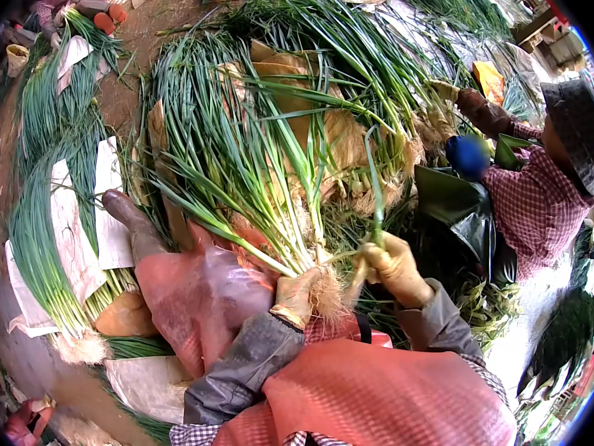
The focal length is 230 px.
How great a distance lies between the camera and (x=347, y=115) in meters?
0.57

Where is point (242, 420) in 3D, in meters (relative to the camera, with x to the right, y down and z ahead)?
(-0.064, 0.249, 0.200)

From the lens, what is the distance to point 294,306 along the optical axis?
1.132 feet

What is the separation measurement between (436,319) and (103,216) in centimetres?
99.0

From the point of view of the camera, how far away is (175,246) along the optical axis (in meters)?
0.66

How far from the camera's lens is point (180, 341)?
1.174 feet

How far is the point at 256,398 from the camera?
0.28 m

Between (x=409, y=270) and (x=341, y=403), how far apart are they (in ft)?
0.65

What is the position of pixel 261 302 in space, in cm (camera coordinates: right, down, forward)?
(-6.1, 13.7, 37.6)

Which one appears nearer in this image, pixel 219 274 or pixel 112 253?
pixel 219 274

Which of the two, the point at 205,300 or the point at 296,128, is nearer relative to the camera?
the point at 205,300

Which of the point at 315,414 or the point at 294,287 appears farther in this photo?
the point at 294,287

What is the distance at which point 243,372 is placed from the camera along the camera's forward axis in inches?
10.68

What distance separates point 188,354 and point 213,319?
11.9 centimetres

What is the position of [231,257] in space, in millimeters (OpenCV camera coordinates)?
(-118, 63, 399)

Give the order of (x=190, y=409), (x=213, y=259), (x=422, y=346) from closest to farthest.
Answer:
(x=190, y=409) < (x=422, y=346) < (x=213, y=259)

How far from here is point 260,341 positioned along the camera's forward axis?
30.9 centimetres

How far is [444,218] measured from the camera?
1.531 feet

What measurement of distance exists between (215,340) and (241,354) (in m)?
0.07

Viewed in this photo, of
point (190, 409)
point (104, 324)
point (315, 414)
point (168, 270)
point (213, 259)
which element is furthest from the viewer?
point (104, 324)

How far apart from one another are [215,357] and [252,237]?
0.33 meters

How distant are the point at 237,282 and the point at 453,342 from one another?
0.38m

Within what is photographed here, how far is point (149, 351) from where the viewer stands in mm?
589
